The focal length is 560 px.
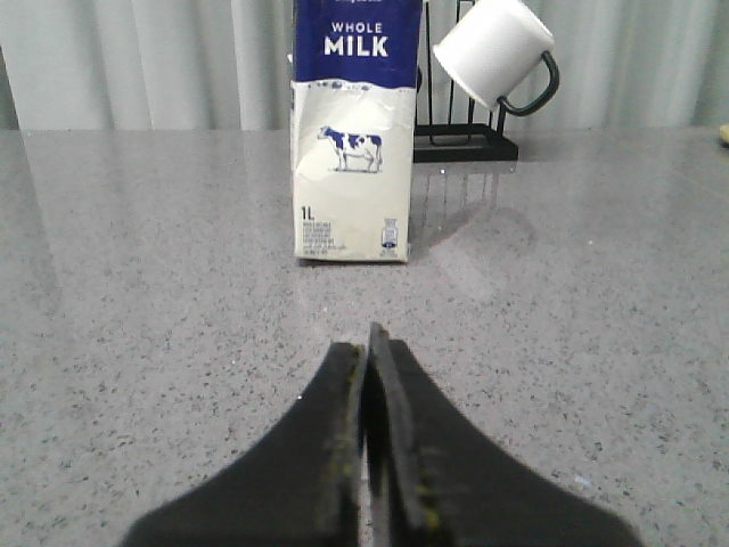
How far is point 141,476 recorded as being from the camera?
0.204m

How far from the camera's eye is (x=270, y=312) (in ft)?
1.022

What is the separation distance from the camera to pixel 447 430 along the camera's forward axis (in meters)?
0.080

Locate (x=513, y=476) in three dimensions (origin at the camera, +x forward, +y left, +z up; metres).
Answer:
(0.068, -0.018, -0.028)

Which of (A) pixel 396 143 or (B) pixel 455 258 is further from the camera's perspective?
(B) pixel 455 258

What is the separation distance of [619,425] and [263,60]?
630mm

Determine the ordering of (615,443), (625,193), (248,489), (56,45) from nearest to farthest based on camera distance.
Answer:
(248,489), (615,443), (625,193), (56,45)

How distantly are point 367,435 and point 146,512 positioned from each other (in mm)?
118

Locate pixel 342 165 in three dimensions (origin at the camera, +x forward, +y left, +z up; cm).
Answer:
(33.8, 1.4, 5.0)

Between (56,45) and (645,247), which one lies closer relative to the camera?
(645,247)

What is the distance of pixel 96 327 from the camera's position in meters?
0.298

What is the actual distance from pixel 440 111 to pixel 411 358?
0.689 meters

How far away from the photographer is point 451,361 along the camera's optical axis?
10.58 inches

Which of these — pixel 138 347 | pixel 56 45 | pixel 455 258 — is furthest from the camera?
pixel 56 45

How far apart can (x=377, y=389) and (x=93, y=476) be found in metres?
0.153

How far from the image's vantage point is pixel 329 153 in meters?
0.336

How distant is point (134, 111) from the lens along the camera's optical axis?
0.750 meters

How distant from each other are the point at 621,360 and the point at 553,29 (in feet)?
1.946

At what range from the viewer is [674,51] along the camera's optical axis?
0.749 metres

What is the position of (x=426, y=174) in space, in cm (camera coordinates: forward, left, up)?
(55.8, -6.1, 7.3)

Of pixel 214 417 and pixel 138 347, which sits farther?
pixel 138 347

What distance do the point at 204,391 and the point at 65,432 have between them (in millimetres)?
55

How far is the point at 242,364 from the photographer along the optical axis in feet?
0.876
